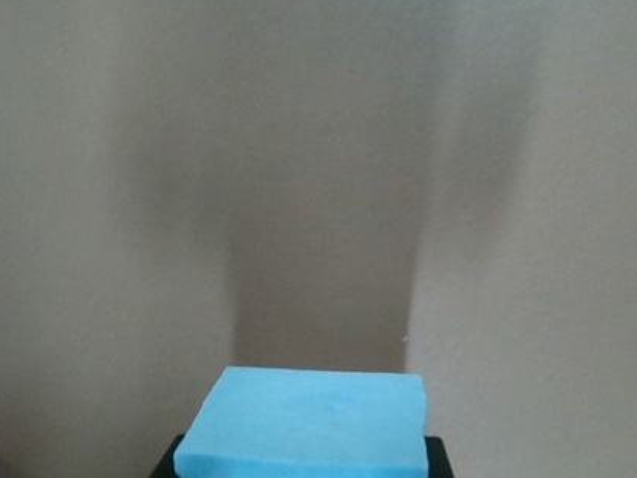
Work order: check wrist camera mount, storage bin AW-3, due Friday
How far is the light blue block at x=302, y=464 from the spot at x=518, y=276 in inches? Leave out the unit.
4.8

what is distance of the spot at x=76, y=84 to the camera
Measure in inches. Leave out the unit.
8.6

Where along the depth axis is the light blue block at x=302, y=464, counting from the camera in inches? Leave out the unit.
5.1

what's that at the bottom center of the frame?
A light blue block or pad

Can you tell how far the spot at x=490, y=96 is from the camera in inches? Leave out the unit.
8.2

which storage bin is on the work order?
The work order lists storage bin AW-3.

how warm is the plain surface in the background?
Can't tell its temperature from a photo.

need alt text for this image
A light blue block with black edges behind it, in front of a plain grayish surface with soft shadows.

